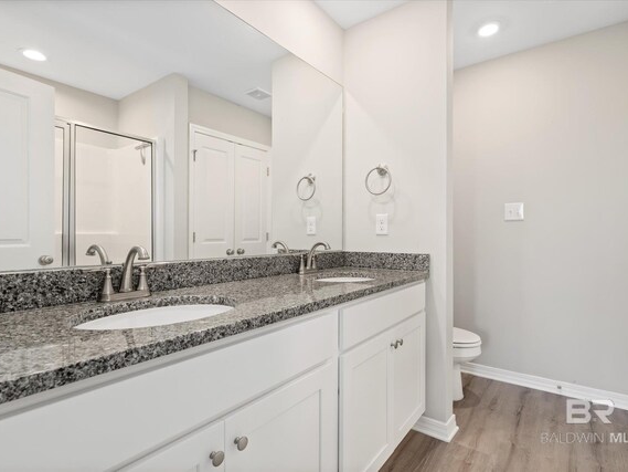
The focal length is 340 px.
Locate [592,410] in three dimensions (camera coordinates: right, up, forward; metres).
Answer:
(1.67, -1.05, 1.98)

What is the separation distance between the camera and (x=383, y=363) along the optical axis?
4.50 feet

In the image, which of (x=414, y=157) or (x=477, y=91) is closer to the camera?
(x=414, y=157)

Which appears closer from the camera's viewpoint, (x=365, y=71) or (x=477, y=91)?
(x=365, y=71)

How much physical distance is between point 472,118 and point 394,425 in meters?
2.22

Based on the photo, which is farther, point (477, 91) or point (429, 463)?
point (477, 91)

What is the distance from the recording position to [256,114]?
160 cm

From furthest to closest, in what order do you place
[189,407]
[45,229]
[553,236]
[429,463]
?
[553,236] → [429,463] → [45,229] → [189,407]

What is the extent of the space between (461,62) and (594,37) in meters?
0.80

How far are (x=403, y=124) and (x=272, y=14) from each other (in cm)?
88

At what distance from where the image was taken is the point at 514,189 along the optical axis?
237cm

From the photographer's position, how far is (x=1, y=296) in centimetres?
88

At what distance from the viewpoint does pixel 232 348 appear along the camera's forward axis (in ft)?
2.54

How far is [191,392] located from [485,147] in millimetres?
2565

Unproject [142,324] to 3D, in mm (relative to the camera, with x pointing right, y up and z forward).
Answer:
(-487, -252, 974)

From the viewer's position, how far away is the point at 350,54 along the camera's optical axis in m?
2.14

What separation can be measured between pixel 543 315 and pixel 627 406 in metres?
0.64

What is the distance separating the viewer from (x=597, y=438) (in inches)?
67.1

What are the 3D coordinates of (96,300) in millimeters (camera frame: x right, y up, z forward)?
(-651, -192, 1029)

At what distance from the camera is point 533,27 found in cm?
209

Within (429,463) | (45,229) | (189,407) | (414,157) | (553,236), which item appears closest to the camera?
(189,407)

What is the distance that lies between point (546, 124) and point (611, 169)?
1.59ft

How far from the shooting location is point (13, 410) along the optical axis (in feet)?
1.60
